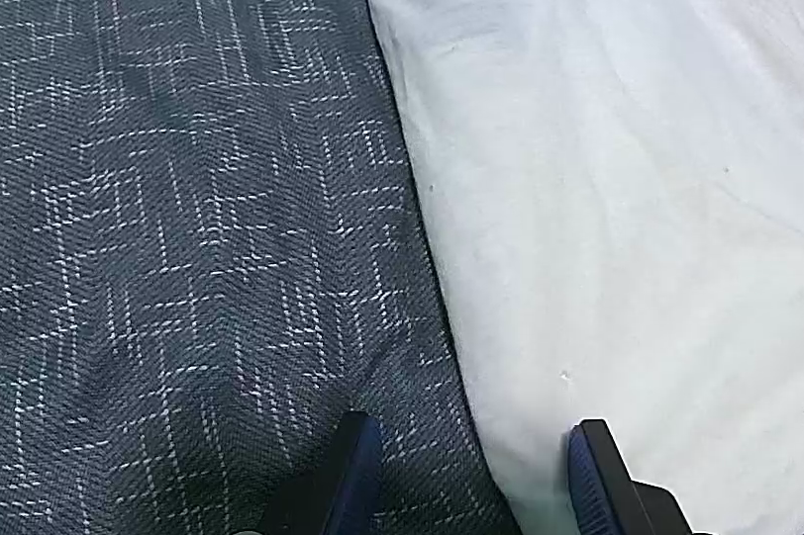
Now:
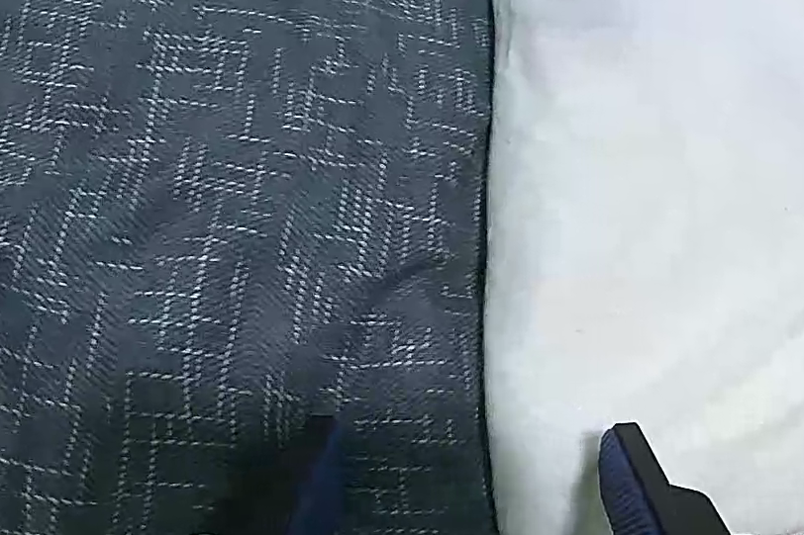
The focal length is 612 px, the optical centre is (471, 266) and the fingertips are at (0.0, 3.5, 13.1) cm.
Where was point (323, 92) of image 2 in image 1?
[230, 194]
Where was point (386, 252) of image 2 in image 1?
[342, 348]
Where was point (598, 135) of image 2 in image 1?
[522, 147]
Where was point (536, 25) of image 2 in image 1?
[425, 49]
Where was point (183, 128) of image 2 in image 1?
[100, 280]
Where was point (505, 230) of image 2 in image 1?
[460, 281]
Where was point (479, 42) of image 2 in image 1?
[376, 81]
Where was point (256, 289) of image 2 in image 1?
[230, 424]
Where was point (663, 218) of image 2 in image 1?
[621, 209]
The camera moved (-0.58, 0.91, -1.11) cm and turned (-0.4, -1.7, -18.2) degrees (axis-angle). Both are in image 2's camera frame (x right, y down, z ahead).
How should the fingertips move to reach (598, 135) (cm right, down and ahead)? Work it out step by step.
Same point in image 1: (522, 147)
Lens distortion: small
With the camera's turn undone = (522, 147) rotated by (0.4, 1.7, 18.2) degrees = (576, 167)
Parallax in y = 167 - 135 = 32 px
Pixels from centre = 167 - 266 = -99 px
Depth = (focal length · move down - pixels from centre · move ahead) / parallax = (612 · 0.91 - (-99) · (-1.11)) / 32 = (556.92 - 109.89) / 32 = 447.03 / 32 = 14.0 cm
Right of the camera = (x - centre x) · depth / focal length = (598 - 471) · 14.0 / 612 = 2.9 cm
Down from the camera = (y - centre y) · depth / focal length = (135 - 266) · 14.0 / 612 = -3.0 cm
From the fingertips = (right, down, depth) - fingertips = (2.9, -3.0, 14.0) - (0.0, 3.5, 13.1) = (2.9, -6.5, 0.9) cm
If I closed now, would that point be between the fingertips? no
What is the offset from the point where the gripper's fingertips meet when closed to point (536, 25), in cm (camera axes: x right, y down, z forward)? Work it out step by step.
Same point in image 1: (425, 49)
Lens distortion: too large to triangulate
Depth ≈ 15.4 cm
Right of the camera ≈ 1.7 cm
Down from the camera ≈ -6.5 cm
From the fingertips = (right, down, depth) - fingertips = (1.7, -6.5, 15.4) - (0.0, 3.5, 13.1) = (1.7, -10.0, 2.3) cm
If I closed now, would that point be between the fingertips? no
